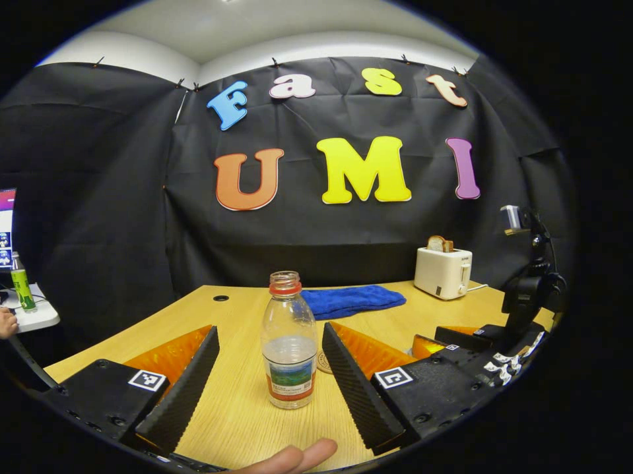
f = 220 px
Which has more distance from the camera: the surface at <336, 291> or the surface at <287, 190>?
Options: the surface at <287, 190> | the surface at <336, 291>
the surface at <287, 190>
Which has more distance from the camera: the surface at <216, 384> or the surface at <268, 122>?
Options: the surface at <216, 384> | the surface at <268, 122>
the surface at <268, 122>
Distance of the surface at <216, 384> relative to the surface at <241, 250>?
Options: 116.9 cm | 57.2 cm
57.2 cm
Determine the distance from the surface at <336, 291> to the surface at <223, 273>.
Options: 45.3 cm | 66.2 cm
45.3 cm
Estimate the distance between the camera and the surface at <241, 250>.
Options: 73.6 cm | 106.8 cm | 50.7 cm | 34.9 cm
73.6 cm
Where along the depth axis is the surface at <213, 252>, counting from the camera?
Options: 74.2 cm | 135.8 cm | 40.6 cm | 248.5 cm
74.2 cm
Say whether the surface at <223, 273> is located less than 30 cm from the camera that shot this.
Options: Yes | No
No
